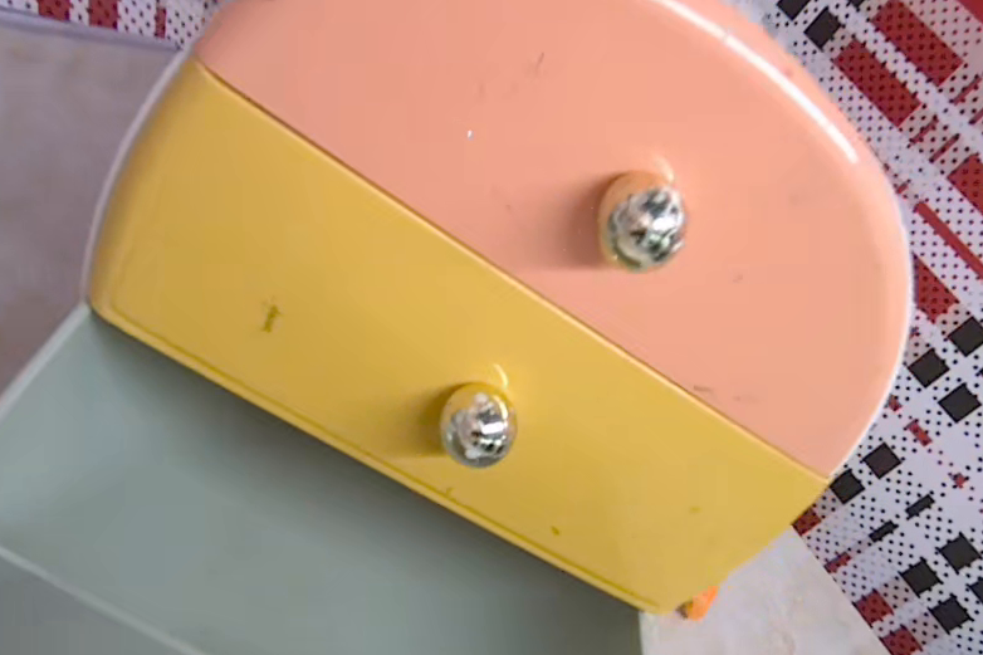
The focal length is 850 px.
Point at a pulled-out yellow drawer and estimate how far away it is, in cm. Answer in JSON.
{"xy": [265, 267], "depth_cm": 22.8}
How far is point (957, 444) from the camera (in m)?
0.61
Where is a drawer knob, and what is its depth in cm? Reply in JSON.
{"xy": [642, 209], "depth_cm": 20.1}
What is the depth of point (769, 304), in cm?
22.7
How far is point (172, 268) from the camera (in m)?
0.23
